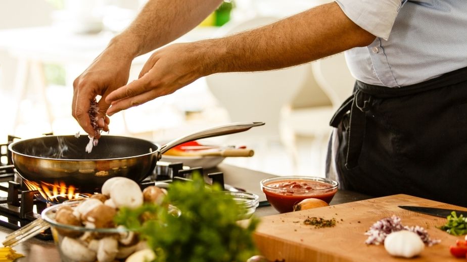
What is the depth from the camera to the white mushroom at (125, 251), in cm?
176.5
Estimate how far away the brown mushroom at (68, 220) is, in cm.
176.9
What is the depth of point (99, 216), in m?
1.74
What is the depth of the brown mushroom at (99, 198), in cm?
181.1
